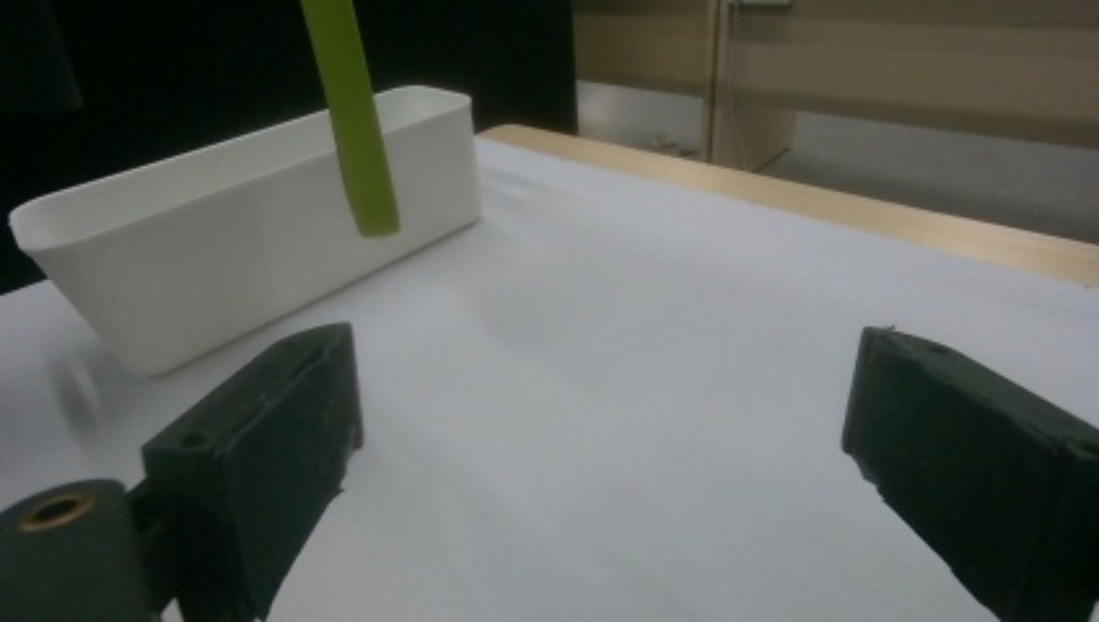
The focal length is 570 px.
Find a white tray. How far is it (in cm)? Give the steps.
Position in the image: (231, 247)
Edge pixels: (67, 295), (475, 170)
Size in pixels = sqrt((475 - 67)^2 + (295 - 170)^2) = 427 px
Real size ≈ 25.6 cm
Distance from the camera = focal length * real size / size in pixels = 570 * 25.6 / 427 = 34.2 cm
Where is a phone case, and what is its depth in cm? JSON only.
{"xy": [353, 123], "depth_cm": 17.9}
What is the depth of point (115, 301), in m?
0.300
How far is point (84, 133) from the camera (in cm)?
72.0
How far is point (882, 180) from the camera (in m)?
1.919
